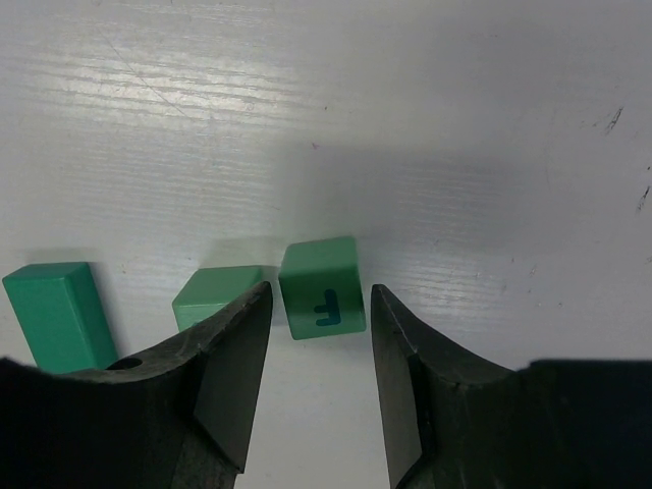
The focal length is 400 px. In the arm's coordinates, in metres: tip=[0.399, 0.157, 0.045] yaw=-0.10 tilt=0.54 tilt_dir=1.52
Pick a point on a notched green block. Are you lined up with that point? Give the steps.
Notched green block: pixel (320, 275)
Spot straight below the gripper: (319, 291)
Error right in the image: about 0.000 m
Error up in the image: about 0.007 m
Image right, in the arm's axes = (cos(yaw), sin(yaw)) = (cos(-0.10), sin(-0.10)) = (0.995, -0.100)
Image up, in the arm's axes = (-sin(yaw), cos(yaw)) = (0.100, 0.995)
Move = error right * image right + error up * image up = 0.000 * (0.995, -0.100) + 0.007 * (0.100, 0.995) = (0.001, 0.007) m
Target = tip + move = (0.399, 0.157) + (0.001, 0.007) = (0.400, 0.164) m
Distance to move = sqrt(0.001^2 + 0.007^2) = 0.007 m
Lined up (within 0.02 m)? 0.007 < 0.02, so yes
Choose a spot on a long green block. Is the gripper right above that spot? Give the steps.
Long green block: pixel (53, 295)
Spot straight below the gripper: (319, 291)
Error right in the image: about -0.115 m
Error up in the image: about -0.009 m
Image right, in the arm's axes = (cos(yaw), sin(yaw)) = (cos(-0.10), sin(-0.10)) = (0.995, -0.100)
Image up, in the arm's axes = (-sin(yaw), cos(yaw)) = (0.100, 0.995)
Move = error right * image right + error up * image up = -0.115 * (0.995, -0.100) + (-0.009) * (0.100, 0.995) = (-0.115, 0.003) m
Target = tip + move = (0.399, 0.157) + (-0.115, 0.003) = (0.284, 0.160) m
Distance to move = sqrt((-0.115)^2 + 0.003^2) = 0.115 m
Lined up (within 0.02 m)? 0.115 >= 0.02, so no
